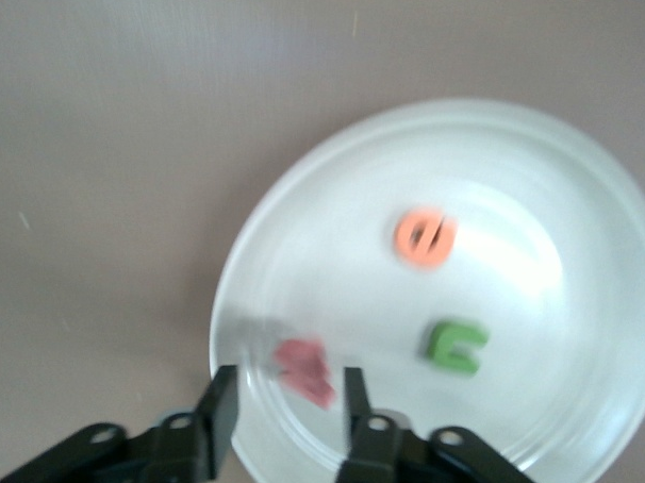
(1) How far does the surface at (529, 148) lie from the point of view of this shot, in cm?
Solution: 17.0 cm
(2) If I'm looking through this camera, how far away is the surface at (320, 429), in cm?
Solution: 19.4 cm
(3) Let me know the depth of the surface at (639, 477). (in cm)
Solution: 22.3 cm
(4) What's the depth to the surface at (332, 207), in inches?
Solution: 6.8 in
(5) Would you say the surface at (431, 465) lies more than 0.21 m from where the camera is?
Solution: no
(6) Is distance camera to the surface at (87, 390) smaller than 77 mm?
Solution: no
